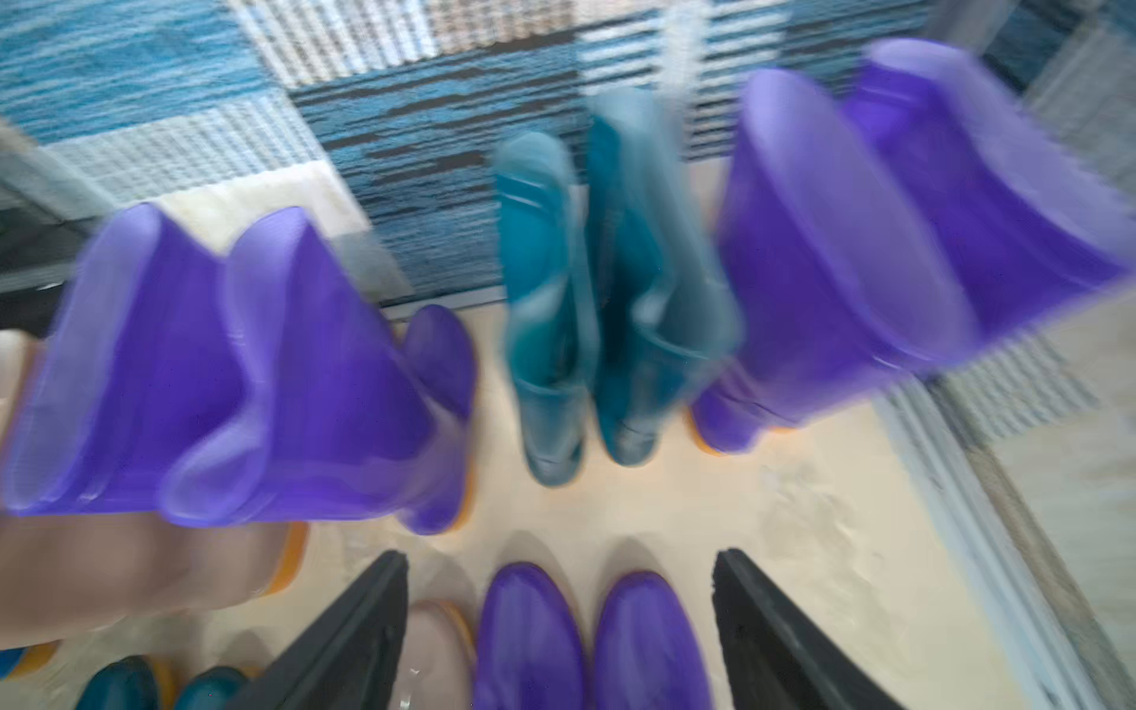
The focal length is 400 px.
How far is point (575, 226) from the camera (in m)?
0.202
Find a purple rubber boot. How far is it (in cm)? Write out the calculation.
Pixel: (530, 674)
Endpoints: (477, 636), (579, 636)
Size in pixels = 579 - 477 = 102 px
True size: about 8.3 cm
Distance = focal length * true size / size in pixels = 400 * 8.3 / 102 = 32.5 cm
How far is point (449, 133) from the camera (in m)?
0.383
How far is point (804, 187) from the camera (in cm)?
19.1
